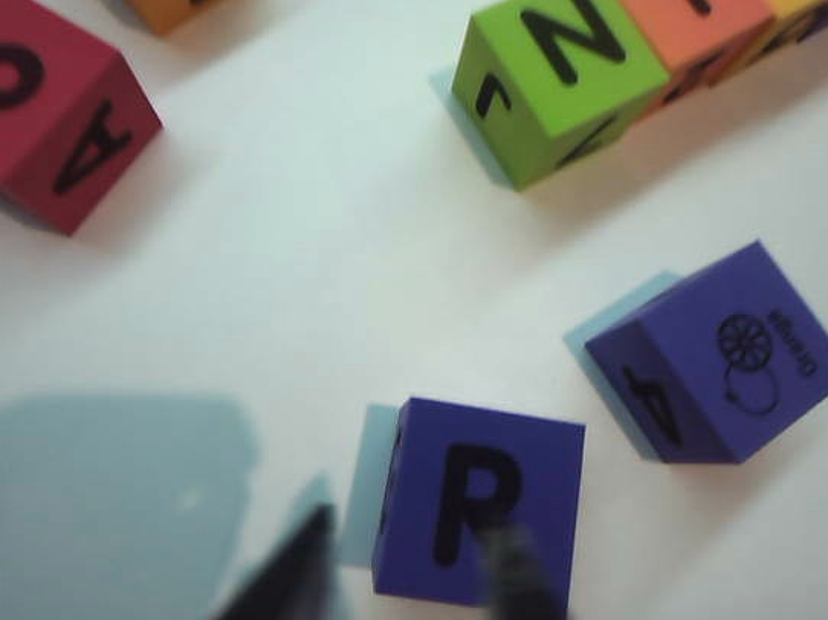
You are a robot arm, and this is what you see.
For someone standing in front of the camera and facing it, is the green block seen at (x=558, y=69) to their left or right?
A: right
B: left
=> B
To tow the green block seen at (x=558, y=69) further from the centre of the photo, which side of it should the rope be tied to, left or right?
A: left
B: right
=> B
